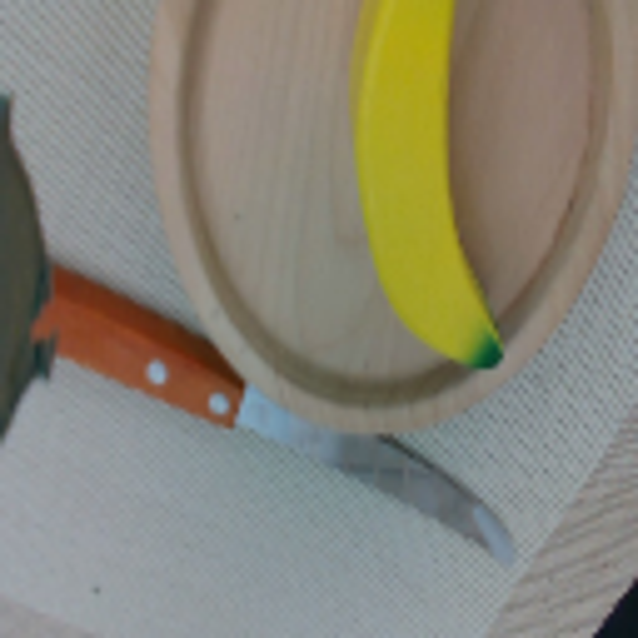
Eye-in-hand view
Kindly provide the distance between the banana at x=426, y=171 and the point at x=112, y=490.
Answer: 13.9 cm.
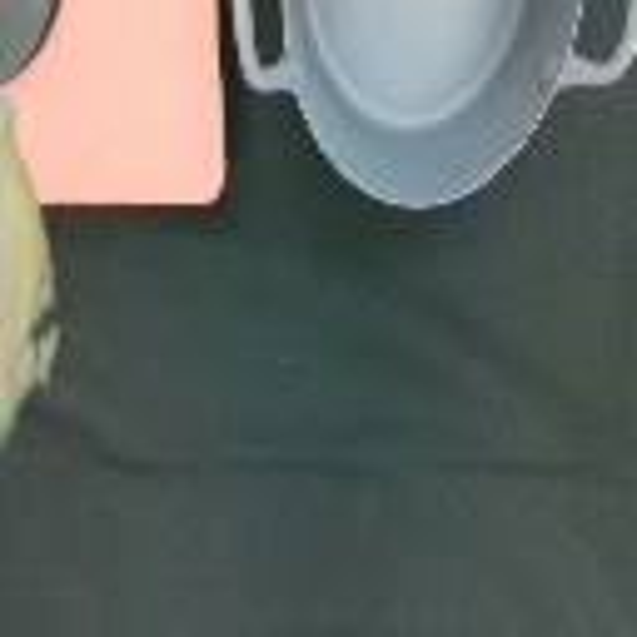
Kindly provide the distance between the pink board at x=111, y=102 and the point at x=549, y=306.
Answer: 22.2 cm.
